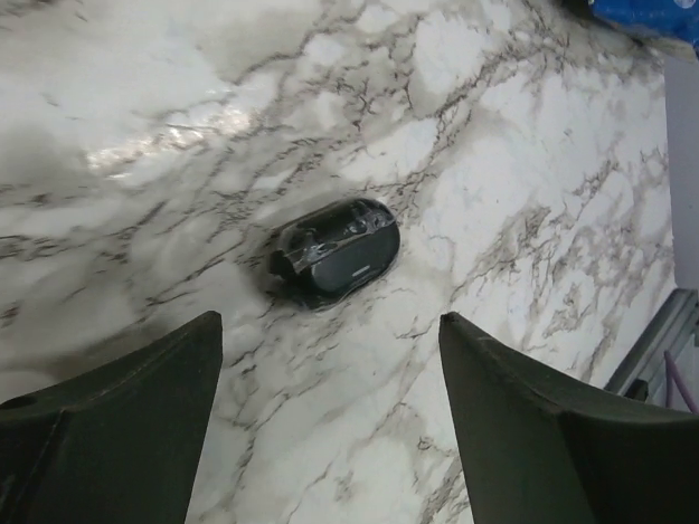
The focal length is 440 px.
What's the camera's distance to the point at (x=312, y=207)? It's about 7.9 in away.
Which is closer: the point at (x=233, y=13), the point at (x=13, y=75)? The point at (x=13, y=75) is closest.
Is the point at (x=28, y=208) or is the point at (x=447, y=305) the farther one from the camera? It's the point at (x=447, y=305).
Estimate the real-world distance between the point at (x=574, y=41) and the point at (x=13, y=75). My estimate is 14.8 in.
